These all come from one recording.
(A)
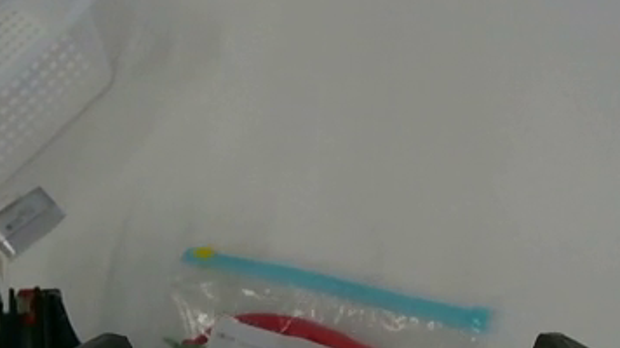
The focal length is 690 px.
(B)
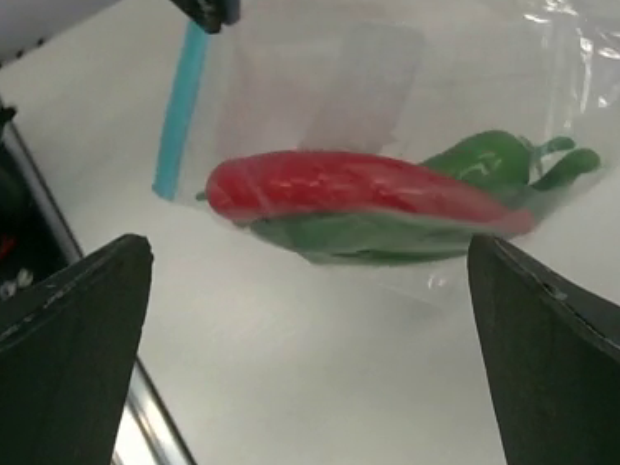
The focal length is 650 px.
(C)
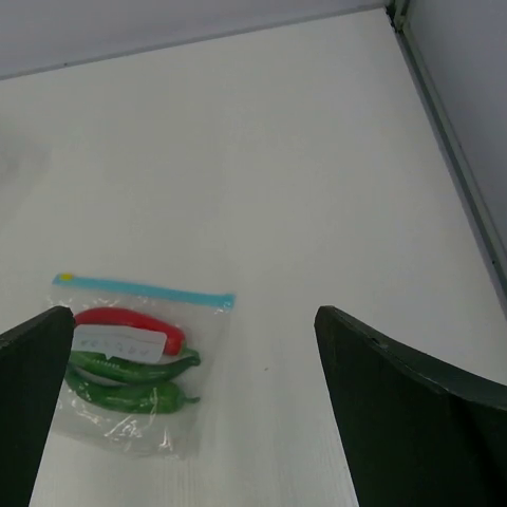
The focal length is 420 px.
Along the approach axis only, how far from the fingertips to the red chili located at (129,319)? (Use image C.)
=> Around 6 in to go.
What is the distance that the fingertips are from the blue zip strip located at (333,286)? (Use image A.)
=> Around 13 in to the blue zip strip located at (333,286).
